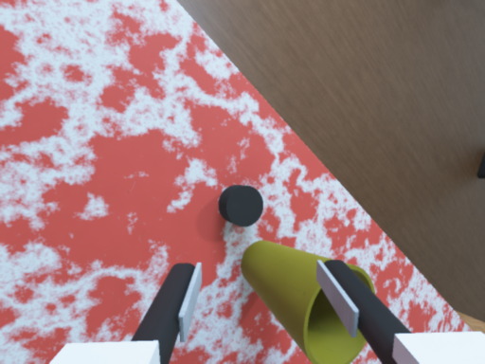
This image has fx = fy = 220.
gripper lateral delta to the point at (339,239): Right: 132 mm
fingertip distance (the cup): 60 mm
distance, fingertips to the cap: 106 mm
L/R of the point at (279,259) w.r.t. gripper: Right
